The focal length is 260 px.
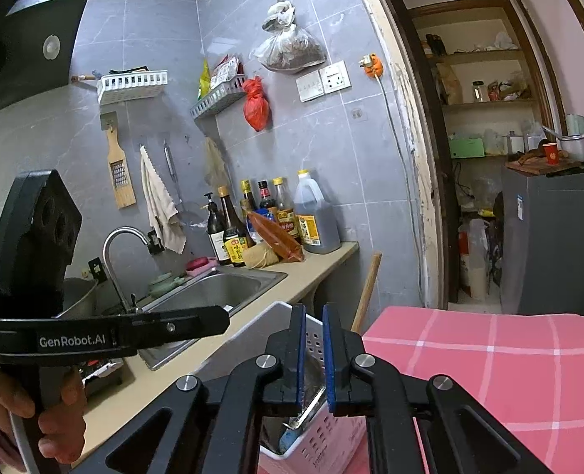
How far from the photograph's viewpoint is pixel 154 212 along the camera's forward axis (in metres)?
0.77

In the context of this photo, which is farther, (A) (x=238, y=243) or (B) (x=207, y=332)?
(A) (x=238, y=243)

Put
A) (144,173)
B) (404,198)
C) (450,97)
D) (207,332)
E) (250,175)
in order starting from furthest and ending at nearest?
1. (450,97)
2. (250,175)
3. (144,173)
4. (404,198)
5. (207,332)

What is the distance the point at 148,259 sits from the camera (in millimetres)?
796

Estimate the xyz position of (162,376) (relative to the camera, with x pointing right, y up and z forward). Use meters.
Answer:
(-0.237, -0.246, 0.366)

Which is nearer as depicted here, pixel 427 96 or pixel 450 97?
pixel 427 96

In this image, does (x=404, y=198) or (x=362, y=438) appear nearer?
(x=362, y=438)

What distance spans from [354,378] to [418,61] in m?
1.58

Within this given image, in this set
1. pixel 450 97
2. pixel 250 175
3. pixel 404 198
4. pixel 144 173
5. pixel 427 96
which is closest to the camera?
pixel 404 198

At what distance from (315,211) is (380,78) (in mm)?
417

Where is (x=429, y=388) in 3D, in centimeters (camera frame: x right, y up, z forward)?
(4.1, -4.6, 5.9)

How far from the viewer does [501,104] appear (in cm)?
115.2

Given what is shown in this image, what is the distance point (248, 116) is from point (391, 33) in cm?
51.1

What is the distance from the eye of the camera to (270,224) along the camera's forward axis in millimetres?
710

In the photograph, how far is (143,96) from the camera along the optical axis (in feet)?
2.37

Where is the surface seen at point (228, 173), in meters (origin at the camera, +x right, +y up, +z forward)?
(-0.273, 0.272, 1.045)

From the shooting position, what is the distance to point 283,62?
612 mm

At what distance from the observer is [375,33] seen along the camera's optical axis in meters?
0.50

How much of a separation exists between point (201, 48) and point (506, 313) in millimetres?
2004

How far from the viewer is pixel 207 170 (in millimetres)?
972

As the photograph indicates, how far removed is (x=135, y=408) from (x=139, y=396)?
32mm

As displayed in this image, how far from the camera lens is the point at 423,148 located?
56.9cm

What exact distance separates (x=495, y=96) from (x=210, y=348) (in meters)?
2.05
